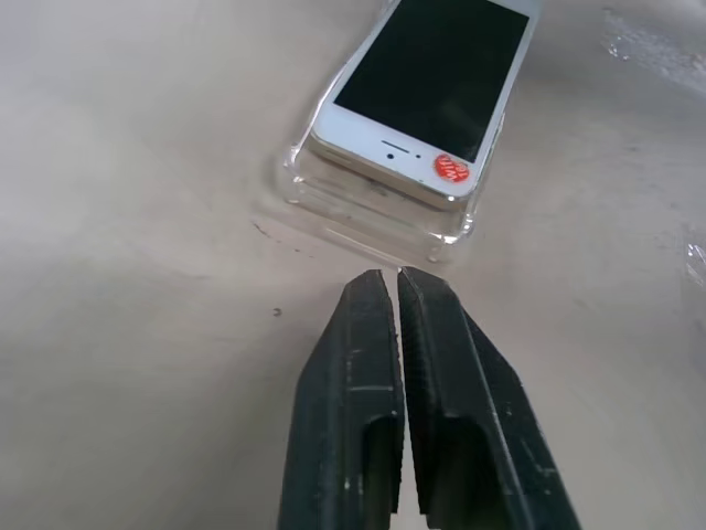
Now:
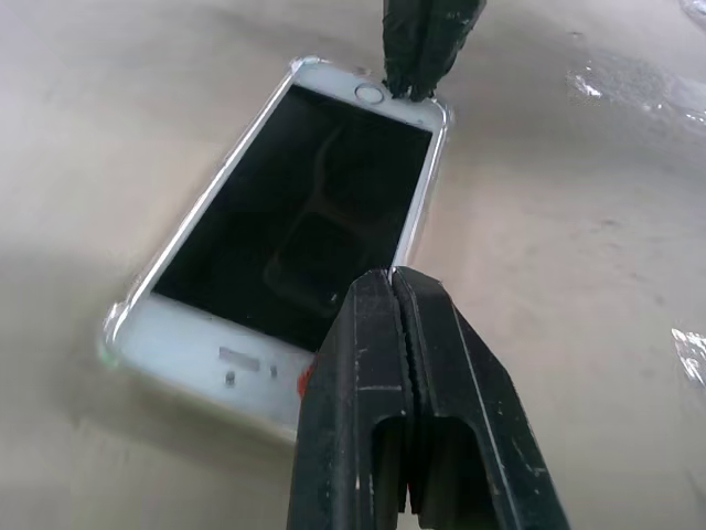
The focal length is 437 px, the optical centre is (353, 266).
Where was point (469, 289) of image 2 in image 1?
[530, 181]
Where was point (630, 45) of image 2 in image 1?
[653, 22]
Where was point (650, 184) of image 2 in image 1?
[666, 127]
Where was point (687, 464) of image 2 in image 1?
[690, 307]
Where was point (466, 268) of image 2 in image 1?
[526, 167]
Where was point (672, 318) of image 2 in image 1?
[682, 217]
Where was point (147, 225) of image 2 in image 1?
[286, 113]
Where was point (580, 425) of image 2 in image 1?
[614, 275]
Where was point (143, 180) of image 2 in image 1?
[278, 82]
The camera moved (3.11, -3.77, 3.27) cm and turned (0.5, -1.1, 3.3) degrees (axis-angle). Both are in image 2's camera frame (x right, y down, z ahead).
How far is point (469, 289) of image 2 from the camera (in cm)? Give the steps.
In image 1: (530, 181)
Lens distortion: small
Without the rotation = (530, 181) rotated by (-0.5, 1.1, -3.3) degrees = (534, 174)
Shift in y = 174 - 289 = -115 px
Pixels from centre = 174 - 266 = -92 px
Depth = (focal length · move down - pixels from centre · move ahead) / shift = (437 · (-3.77) - (-92) · 3.27) / (-115) = (-1647.49 - (-300.84)) / (-115) = -1346.65 / (-115) = 11.7 cm
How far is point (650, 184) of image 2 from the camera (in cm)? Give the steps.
In image 1: (666, 127)
Lens distortion: small
Without the rotation = (666, 127) rotated by (-0.5, 1.1, -3.3) degrees = (669, 111)
Shift in y = 111 - 184 = -73 px
Pixels from centre = 111 - 266 = -155 px
Depth = (focal length · move down - pixels from centre · move ahead) / shift = (437 · (-3.77) - (-155) · 3.27) / (-73) = (-1647.49 - (-506.85)) / (-73) = -1140.64 / (-73) = 15.6 cm
